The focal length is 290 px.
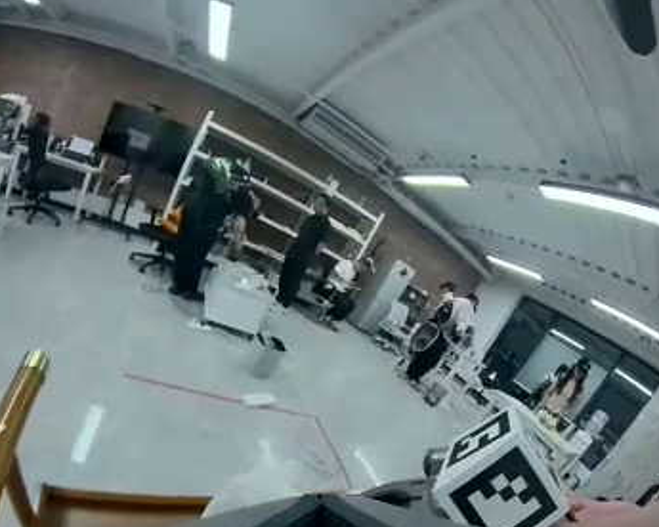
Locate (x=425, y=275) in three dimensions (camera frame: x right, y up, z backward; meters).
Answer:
(1.978, -0.203, -6.000)

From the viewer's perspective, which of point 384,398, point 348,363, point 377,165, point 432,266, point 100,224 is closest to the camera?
point 384,398

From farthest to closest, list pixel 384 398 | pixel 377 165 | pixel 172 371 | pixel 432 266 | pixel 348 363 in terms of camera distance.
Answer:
pixel 432 266 > pixel 377 165 > pixel 348 363 > pixel 384 398 > pixel 172 371

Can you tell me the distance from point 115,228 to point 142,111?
168.3 centimetres

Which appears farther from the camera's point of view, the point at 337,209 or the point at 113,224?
the point at 337,209

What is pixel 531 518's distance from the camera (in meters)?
0.108

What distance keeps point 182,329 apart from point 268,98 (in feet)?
12.999

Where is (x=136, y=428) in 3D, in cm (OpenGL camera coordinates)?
(-85.4, -66.7, -96.2)

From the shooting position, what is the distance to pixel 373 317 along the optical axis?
5340 millimetres

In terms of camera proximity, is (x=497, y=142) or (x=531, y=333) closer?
(x=497, y=142)

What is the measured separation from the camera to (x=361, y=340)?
4.606m

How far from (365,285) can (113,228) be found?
437.5cm

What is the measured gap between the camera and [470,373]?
15.351 ft

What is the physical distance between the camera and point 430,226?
18.634 ft

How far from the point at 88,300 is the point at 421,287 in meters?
5.636

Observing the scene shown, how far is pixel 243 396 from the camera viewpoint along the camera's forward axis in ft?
5.241

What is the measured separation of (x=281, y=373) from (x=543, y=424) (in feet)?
7.413

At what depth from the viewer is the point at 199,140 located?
12.276ft

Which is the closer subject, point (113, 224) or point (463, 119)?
point (463, 119)

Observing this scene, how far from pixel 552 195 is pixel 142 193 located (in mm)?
4972

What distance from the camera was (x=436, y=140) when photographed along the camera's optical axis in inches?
140.96

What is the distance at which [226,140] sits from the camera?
166.84 inches

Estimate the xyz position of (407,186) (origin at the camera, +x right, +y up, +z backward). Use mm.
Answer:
(1372, 1405, -5287)
